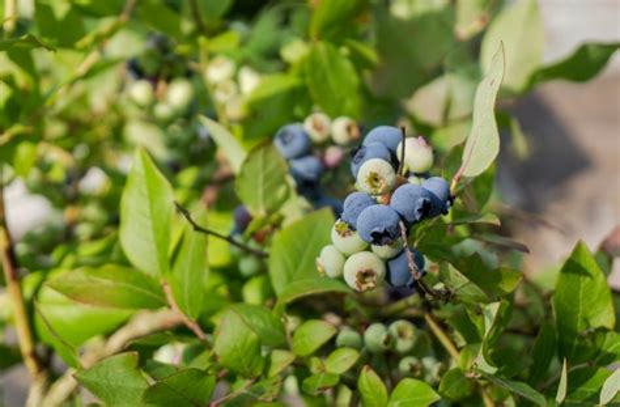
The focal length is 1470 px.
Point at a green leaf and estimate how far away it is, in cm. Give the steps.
Pixel: (484, 122)
Opposite edges: (474, 176), (500, 43)
Apparent span = √((500 - 474)² + (176 - 43)²) = 136 px
Real span ≈ 4.6 cm
Depth = focal length · real span / apparent span = 1470 · 4.6 / 136 = 49.7 cm
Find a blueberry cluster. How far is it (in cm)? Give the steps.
Pixel: (385, 211)
Opposite edges: (356, 289), (410, 138)
Apparent span = √((410 - 356)² + (289 - 138)²) = 160 px
Real span ≈ 5.4 cm
Depth = focal length · real span / apparent span = 1470 · 5.4 / 160 = 49.6 cm
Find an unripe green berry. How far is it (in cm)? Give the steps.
Pixel: (364, 271)
Opposite edges: (344, 274), (385, 268)
Apparent span = √((385 - 344)² + (274 - 268)²) = 41 px
Real span ≈ 1.4 cm
Depth = focal length · real span / apparent span = 1470 · 1.4 / 41 = 50.2 cm
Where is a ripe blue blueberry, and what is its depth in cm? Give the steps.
Pixel: (378, 225)
Opposite edges: (357, 221), (399, 228)
Apparent span = √((399 - 357)² + (228 - 221)²) = 43 px
Real span ≈ 1.4 cm
Depth = focal length · real span / apparent span = 1470 · 1.4 / 43 = 47.9 cm
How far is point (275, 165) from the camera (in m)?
0.588
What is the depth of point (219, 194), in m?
0.716
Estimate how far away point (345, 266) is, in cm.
50.7
